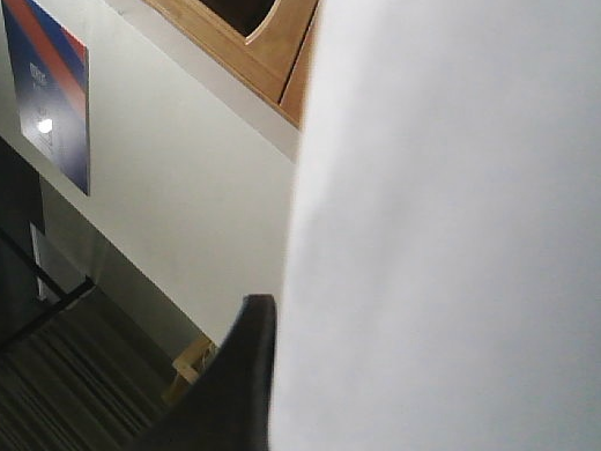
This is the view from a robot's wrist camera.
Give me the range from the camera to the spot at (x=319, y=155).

6.8 centimetres

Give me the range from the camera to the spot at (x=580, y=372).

6.3 centimetres

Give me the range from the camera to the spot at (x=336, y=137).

6.5 centimetres

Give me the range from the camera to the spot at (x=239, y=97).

99.7 centimetres

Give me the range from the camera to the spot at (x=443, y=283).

6.2 centimetres

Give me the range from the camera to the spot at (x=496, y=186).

5.6 centimetres

